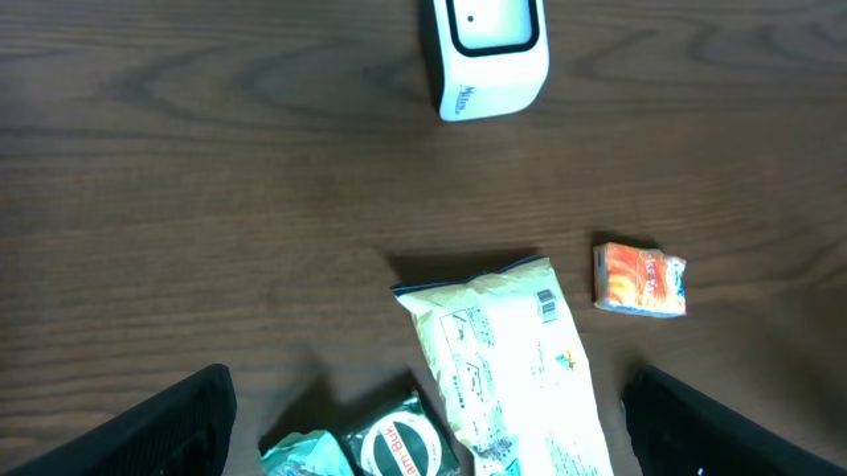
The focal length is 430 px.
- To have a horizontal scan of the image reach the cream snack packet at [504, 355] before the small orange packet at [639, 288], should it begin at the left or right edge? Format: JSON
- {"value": "left"}
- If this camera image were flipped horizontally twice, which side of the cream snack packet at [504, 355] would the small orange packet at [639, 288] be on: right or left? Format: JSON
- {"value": "right"}
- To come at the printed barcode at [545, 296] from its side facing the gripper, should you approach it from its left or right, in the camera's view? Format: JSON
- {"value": "left"}
